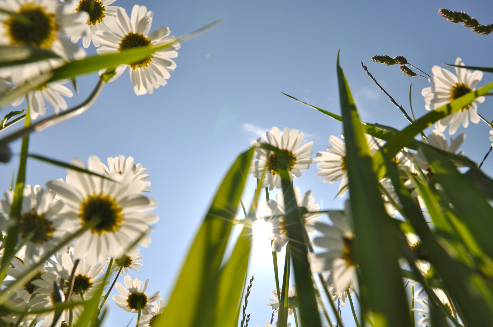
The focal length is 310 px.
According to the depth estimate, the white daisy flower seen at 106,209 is 12.0 cm from the camera.
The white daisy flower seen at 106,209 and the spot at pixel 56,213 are 1.7 cm apart.
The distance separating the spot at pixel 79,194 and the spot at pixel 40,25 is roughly 6.4 cm.
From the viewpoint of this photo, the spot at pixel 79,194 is 11.8 cm away.
